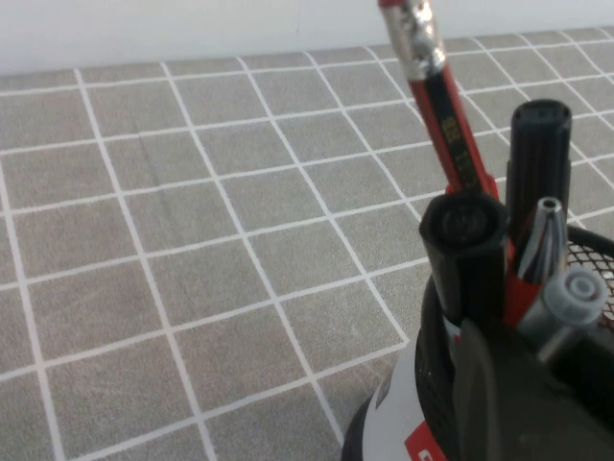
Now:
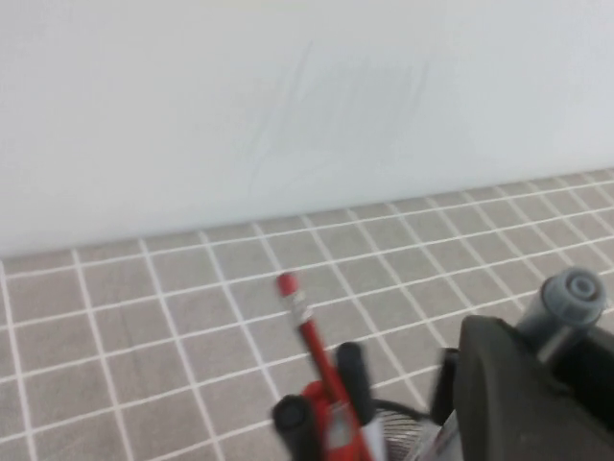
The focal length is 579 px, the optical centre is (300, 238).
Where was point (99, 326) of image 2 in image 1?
[113, 159]
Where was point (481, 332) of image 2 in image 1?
on the gripper
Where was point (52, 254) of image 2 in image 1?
[46, 72]
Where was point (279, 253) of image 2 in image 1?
[338, 87]
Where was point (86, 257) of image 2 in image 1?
[92, 78]
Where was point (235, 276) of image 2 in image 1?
[285, 110]
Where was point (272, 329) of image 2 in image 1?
[338, 174]
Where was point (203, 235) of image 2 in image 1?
[241, 62]
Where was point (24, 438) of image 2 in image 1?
[16, 290]
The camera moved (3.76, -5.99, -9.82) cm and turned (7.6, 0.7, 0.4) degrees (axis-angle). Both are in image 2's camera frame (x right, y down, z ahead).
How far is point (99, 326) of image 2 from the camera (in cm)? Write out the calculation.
Match in image 1: (113, 159)
Lens distortion: small
With the camera's turn undone = (113, 159) rotated by (-7.6, -0.7, -0.4) degrees = (107, 237)
Disparity in y = 237 - 326 = -89 px
Pixels from centre = 237 - 238 = -1 px
Depth = (focal length · move down - pixels from centre · move ahead) / disparity = (579 · (-5.99) - (-1) · (-9.82)) / (-89) = (-3468.21 - 9.82) / (-89) = -3478.03 / (-89) = 39.1 cm
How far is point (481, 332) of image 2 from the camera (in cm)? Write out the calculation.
Match in image 1: it moves with the camera, so can't triangulate
Depth ≈ 10.3 cm
